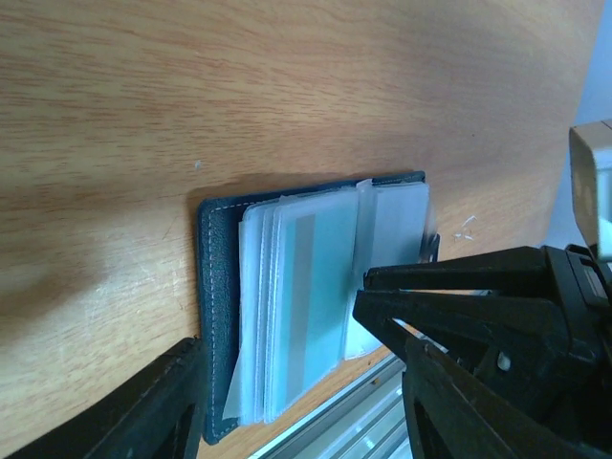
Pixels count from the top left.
### Find the depth of the surface at (328, 163). A rough figure will do.
around 17 centimetres

### Find the depth of the surface at (172, 132). A rough figure will do.
around 12 centimetres

### Find the depth of the surface at (69, 28). A rough figure will do.
around 9 centimetres

### Find the depth of the surface at (264, 100). A rough figure will do.
around 14 centimetres

### Find the depth of the surface at (569, 256). A rough figure will do.
around 16 centimetres

### Find the depth of the surface at (70, 179). A rough figure will do.
around 10 centimetres

### Less than 18 centimetres between the lens and the surface at (596, 370)?
yes

### Could you tell me how far apart the surface at (69, 28) and the surface at (569, 256) really are? A rough figure will do.
around 20 centimetres

